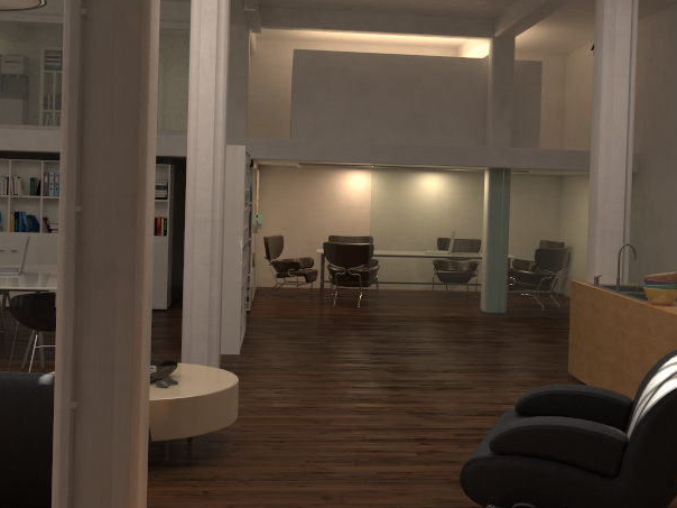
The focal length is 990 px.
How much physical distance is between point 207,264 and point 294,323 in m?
5.00

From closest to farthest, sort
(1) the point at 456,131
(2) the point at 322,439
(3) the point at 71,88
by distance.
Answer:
1. (3) the point at 71,88
2. (2) the point at 322,439
3. (1) the point at 456,131

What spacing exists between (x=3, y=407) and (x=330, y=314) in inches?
468

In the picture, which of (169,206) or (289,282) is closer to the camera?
(169,206)

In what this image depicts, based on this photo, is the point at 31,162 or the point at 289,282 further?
the point at 289,282

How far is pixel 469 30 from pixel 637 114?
11.0 feet

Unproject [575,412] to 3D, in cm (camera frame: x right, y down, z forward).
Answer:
(169, 113, 706)

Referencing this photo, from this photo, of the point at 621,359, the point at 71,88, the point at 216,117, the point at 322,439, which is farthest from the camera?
the point at 216,117

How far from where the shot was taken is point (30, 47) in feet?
57.1

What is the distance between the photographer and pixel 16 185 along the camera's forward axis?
55.6ft

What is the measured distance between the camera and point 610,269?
1150 centimetres

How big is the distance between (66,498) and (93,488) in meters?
0.13

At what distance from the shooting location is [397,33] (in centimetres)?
1761

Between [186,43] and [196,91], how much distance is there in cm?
673

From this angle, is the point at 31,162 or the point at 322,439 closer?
the point at 322,439

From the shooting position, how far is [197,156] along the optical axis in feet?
36.6

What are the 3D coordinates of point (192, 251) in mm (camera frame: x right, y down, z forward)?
(-1633, -30, 11289)

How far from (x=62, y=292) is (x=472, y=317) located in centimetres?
1293

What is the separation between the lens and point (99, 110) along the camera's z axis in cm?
489

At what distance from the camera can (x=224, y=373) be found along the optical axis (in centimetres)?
869

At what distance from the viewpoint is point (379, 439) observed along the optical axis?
29.0 ft

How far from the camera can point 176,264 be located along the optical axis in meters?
18.7

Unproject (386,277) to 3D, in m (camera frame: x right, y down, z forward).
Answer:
(0.83, 0.41, 17.35)
